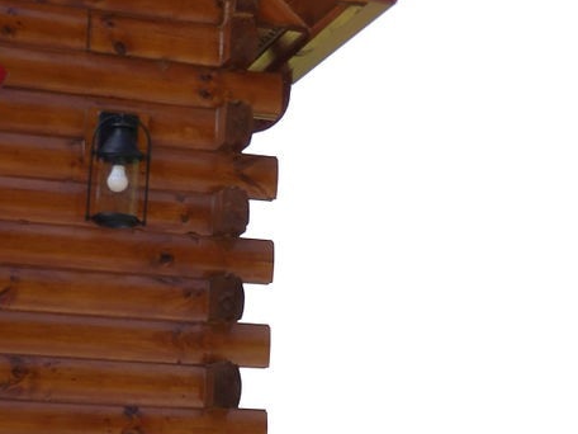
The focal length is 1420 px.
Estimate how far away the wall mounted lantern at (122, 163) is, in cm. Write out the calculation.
Opposite edges: (122, 111), (115, 229)
Actual span ≈ 37.2 cm
Apparent span = √((122 − 115)² + (229 − 111)²) = 118 px
Distance = focal length × actual span / apparent span = 1420 × 37.2 / 118 = 447.7 cm
